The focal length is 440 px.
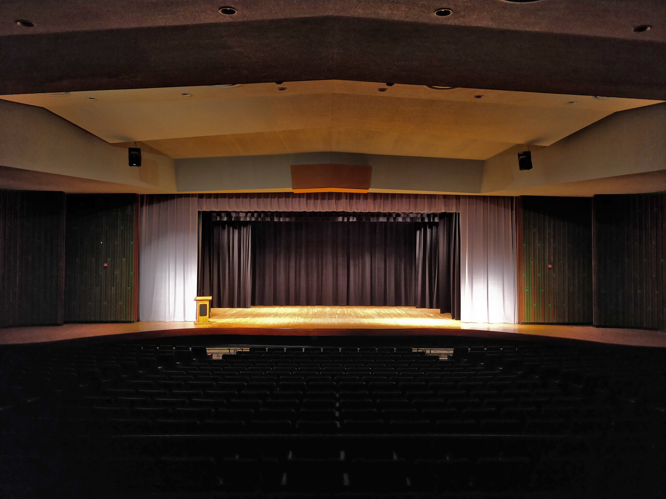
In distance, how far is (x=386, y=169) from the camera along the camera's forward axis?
11766 mm

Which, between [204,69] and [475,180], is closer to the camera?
[204,69]

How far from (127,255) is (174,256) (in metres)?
1.27

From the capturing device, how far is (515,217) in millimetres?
12812

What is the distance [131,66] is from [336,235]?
14.1 metres

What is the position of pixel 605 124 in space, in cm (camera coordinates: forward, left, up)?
(850, -526, 242)

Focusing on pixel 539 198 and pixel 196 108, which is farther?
pixel 539 198

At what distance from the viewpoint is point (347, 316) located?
47.4ft

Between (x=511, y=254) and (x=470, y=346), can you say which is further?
(x=511, y=254)

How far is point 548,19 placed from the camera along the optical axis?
3404 millimetres

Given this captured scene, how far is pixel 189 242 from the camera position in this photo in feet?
42.4

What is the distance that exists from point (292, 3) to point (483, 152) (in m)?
9.07

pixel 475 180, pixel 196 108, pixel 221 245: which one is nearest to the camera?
pixel 196 108

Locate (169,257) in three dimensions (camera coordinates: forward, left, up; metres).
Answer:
(12.91, 4.78, -0.24)

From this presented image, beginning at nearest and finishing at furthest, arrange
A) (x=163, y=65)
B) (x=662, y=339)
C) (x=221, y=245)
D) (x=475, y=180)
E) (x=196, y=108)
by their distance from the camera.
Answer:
(x=163, y=65) < (x=196, y=108) < (x=662, y=339) < (x=475, y=180) < (x=221, y=245)

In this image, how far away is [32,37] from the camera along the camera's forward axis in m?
3.58

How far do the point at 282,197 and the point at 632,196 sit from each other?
9421mm

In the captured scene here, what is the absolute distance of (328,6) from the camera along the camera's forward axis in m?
3.26

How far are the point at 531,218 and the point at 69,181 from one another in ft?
39.2

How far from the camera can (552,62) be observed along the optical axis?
4027mm

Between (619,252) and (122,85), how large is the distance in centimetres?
1236

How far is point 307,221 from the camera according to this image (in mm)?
17328

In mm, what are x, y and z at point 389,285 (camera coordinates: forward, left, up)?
(17938, -2284, -1450)
